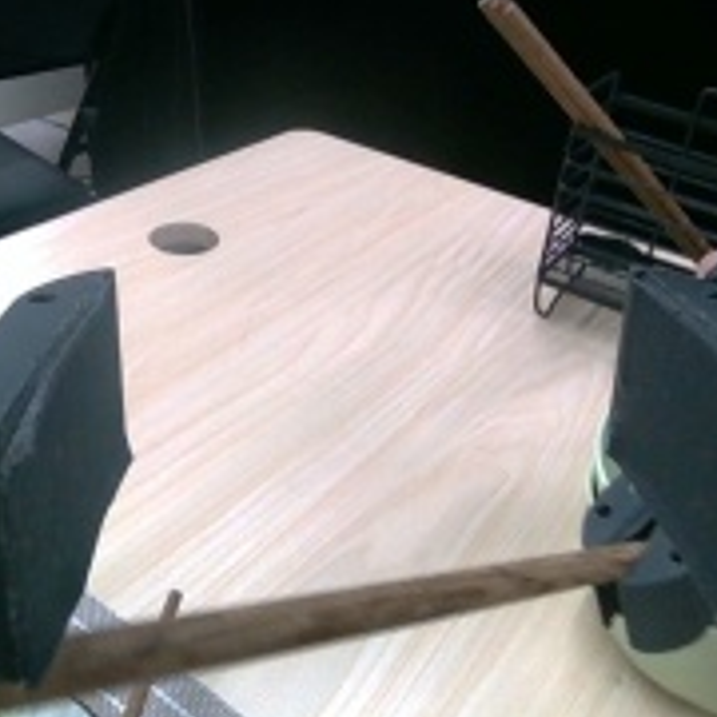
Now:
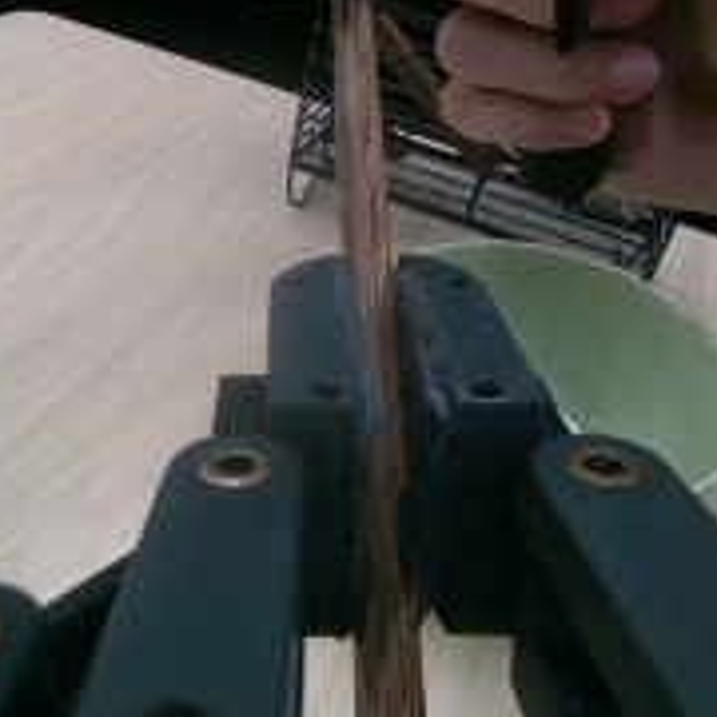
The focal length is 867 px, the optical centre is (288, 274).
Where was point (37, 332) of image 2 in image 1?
[322, 420]
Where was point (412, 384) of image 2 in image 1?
on the gripper
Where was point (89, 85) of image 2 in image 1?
[356, 199]
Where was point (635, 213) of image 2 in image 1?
out of view
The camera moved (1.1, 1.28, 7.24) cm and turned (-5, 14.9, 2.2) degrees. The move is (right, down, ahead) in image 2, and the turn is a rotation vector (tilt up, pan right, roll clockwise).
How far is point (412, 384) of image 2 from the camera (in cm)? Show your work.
In image 1: it moves with the camera, so can't triangulate
Depth: about 8.8 cm
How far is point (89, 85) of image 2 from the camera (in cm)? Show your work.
In image 1: (356, 199)
Lens distortion: small
With the camera's turn undone = (356, 199) rotated by (5, -14.9, -2.2) degrees = (123, 122)
Parallax in y = 122 - 85 = 37 px
Pixels from centre = 122 - 274 = -152 px
Depth = (focal length * move down - pixels from centre * move ahead) / parallax = (867 * 1.28 - (-152) * 7.24) / 37 = (1109.76 - (-1100.48)) / 37 = 2210.24 / 37 = 59.7 cm
